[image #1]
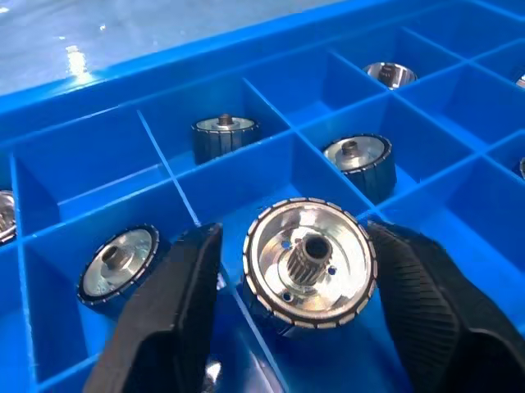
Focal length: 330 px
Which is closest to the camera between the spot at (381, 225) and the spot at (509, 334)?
The spot at (509, 334) is nearer the lens.
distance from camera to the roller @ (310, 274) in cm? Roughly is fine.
9cm.
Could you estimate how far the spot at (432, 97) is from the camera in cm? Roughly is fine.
It's roughly 18cm from the lens.
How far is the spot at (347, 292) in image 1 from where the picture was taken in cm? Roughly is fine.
Depth: 9cm.
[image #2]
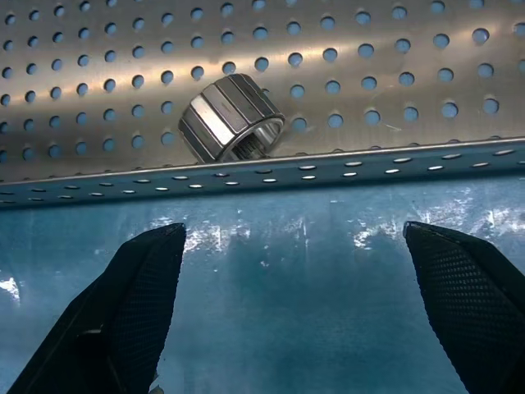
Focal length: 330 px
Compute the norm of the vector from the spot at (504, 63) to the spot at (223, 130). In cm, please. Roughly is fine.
13cm
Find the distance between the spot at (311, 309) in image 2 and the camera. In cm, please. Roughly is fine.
Roughly 15cm.
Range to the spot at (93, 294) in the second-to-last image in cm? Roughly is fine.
I'd say 11cm.
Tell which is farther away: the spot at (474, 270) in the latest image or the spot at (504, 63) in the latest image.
The farther one is the spot at (504, 63) in the latest image.
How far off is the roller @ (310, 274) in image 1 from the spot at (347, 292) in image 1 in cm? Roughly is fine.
Around 1cm, point to point.
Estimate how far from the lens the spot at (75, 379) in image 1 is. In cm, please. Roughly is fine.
It's roughly 8cm from the lens.
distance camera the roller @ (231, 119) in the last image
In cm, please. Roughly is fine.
The camera is 14cm from the roller @ (231, 119) in the last image.
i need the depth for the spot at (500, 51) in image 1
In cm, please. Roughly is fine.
Somewhere near 18cm.
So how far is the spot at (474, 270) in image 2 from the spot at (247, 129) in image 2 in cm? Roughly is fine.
About 9cm, straight-line.
